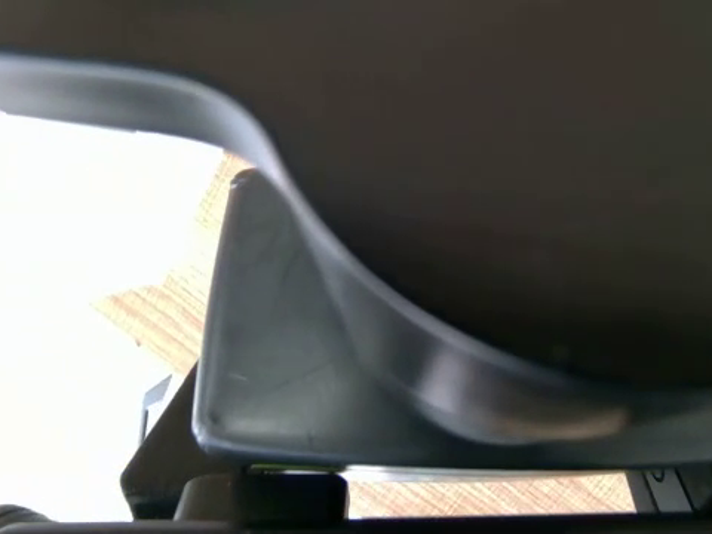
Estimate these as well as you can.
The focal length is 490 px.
Quick one: the spot at pixel [129, 297] nearer the lens than the spot at pixel [487, 502]? (Y/N)
Answer: N
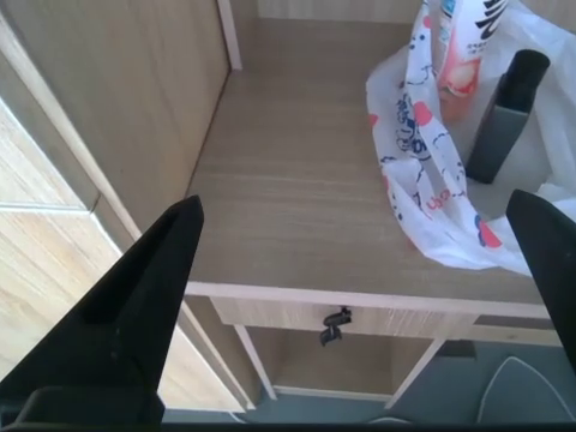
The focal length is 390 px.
Quick one: the spot at pixel [36, 190] nearer the lens than the spot at pixel [209, 348]? (Y/N)
Answer: Y
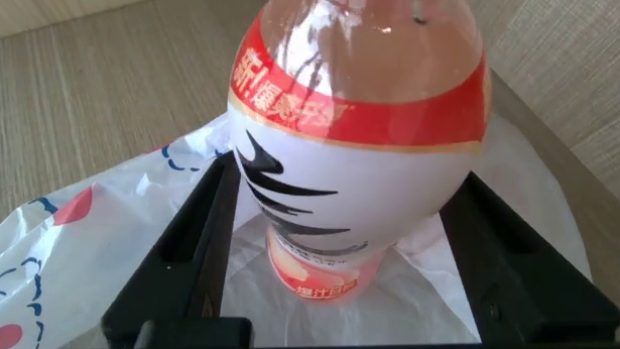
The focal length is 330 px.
Quick one: the spot at pixel [275, 282] nearer the lens than the spot at pixel [530, 238]? (Y/N)
Answer: N
